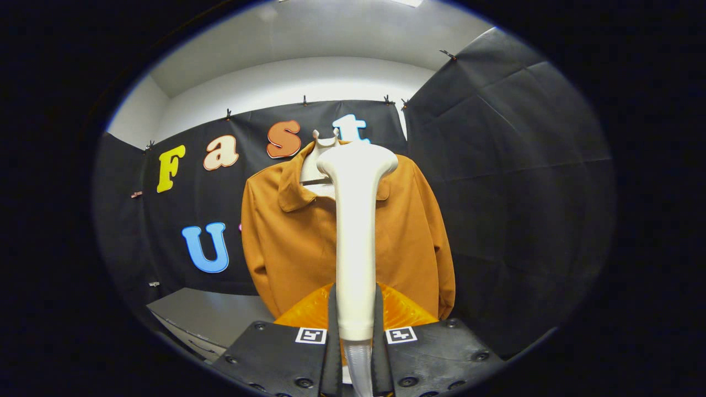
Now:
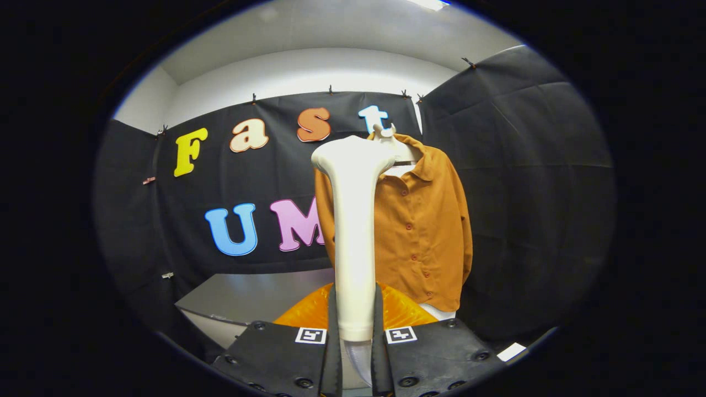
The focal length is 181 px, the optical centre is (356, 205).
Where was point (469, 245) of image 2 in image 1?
[449, 278]
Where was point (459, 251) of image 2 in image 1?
[432, 289]
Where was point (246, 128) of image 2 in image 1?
[219, 145]
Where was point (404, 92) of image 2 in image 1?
[386, 98]
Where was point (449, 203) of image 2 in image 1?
[416, 229]
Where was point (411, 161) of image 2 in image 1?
hidden
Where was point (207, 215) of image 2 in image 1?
[184, 232]
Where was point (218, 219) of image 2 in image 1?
[193, 236]
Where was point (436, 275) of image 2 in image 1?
hidden
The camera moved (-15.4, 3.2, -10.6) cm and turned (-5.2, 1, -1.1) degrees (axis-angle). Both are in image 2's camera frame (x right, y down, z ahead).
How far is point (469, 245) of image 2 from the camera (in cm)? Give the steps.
Match in image 1: (449, 278)
Lens distortion: too large to triangulate
Estimated depth ≈ 51.7 cm
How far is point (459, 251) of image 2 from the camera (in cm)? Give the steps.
Match in image 1: (432, 289)
Lens distortion: too large to triangulate
Estimated depth ≈ 48.0 cm
